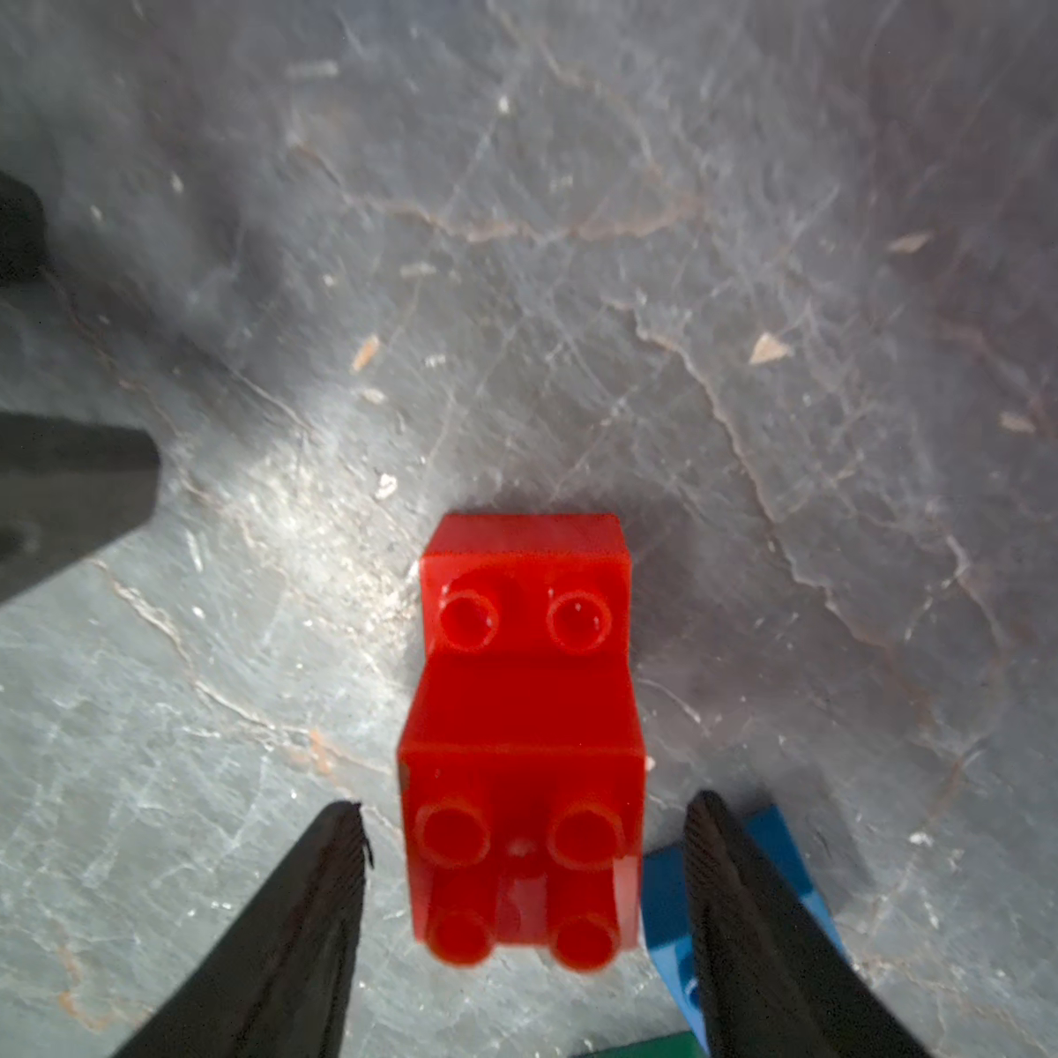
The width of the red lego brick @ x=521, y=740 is 0.034m.
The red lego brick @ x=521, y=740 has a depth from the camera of 0.084m.
